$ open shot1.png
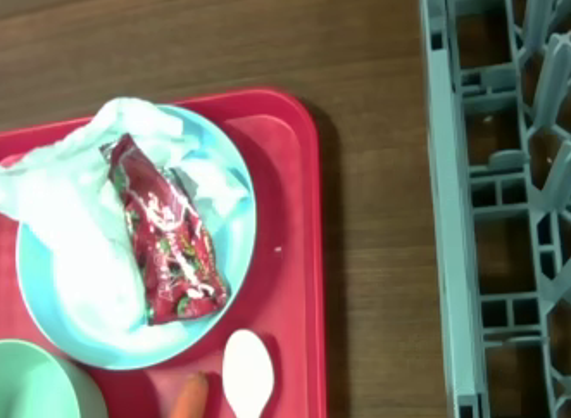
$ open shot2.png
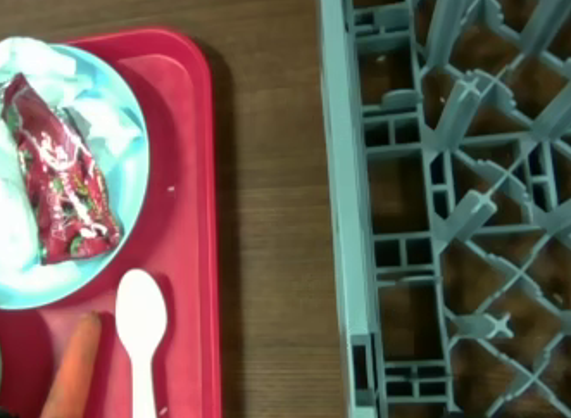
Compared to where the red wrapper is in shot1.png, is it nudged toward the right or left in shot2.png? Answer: left
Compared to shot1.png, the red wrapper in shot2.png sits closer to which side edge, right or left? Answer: left
